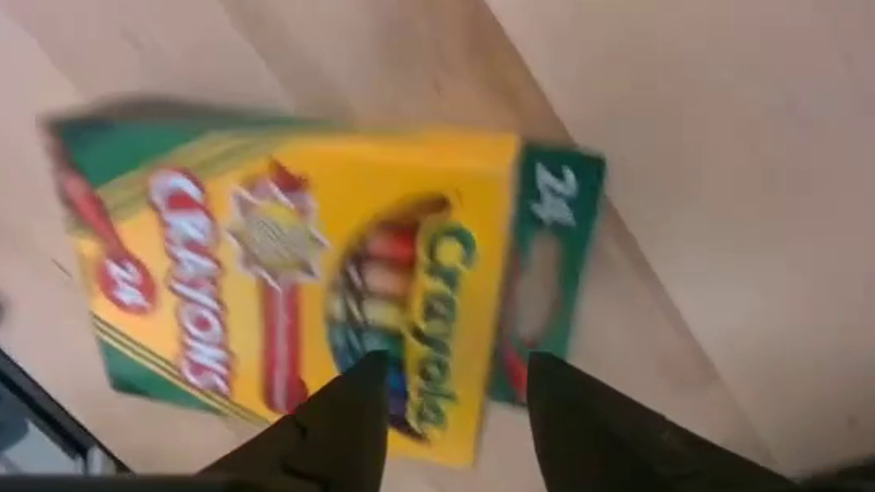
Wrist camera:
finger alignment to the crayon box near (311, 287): left by 33 mm, up by 16 mm
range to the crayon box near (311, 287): 109 mm
